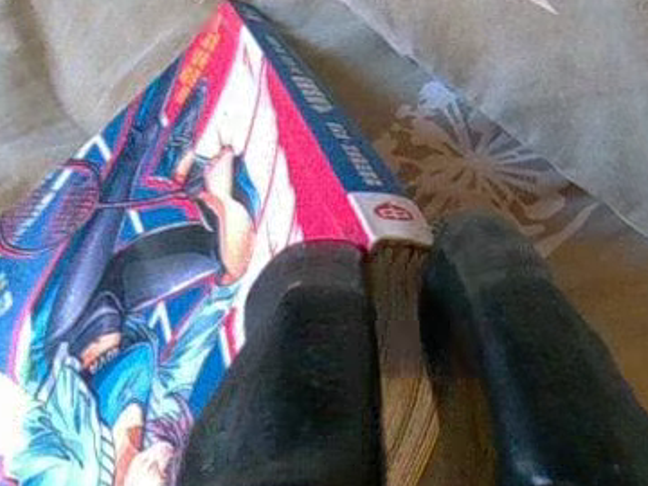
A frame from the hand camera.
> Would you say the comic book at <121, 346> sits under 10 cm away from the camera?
No.
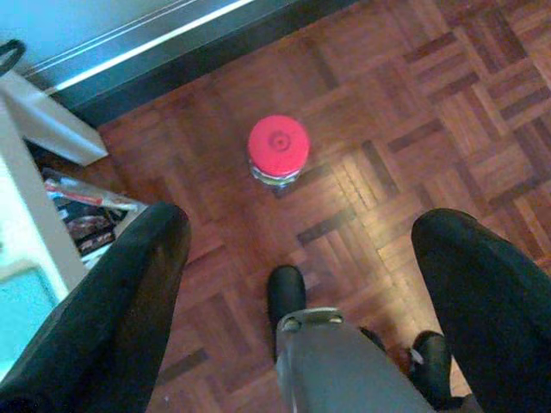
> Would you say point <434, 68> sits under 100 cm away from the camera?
Yes.
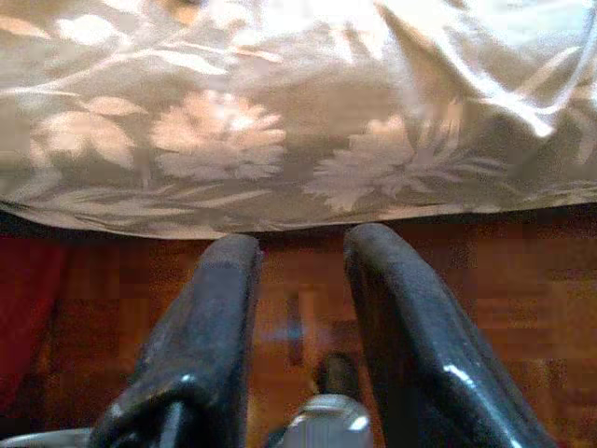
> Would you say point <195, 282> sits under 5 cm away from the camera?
No.
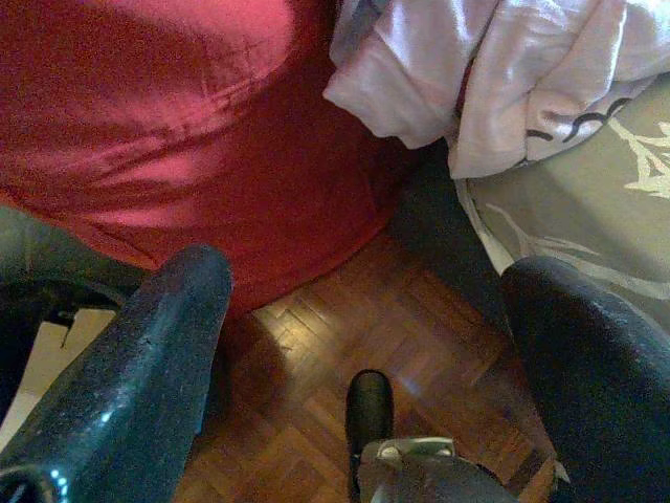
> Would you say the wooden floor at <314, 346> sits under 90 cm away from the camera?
Yes.
